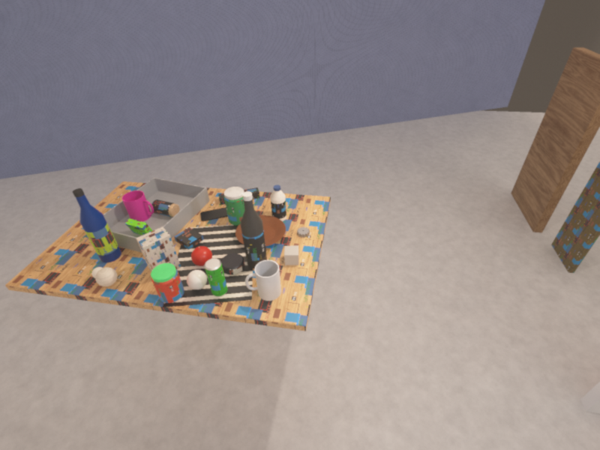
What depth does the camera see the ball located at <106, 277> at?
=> 114.7 centimetres
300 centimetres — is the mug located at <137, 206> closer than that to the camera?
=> yes
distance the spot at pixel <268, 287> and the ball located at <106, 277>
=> 56.6 centimetres
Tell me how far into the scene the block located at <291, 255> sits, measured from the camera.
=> 121.2 centimetres
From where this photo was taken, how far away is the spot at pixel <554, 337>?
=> 202.4 centimetres
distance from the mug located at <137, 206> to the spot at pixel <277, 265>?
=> 73.3 centimetres
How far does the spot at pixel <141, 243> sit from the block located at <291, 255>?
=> 51.0 centimetres
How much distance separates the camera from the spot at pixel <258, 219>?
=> 112.7 centimetres
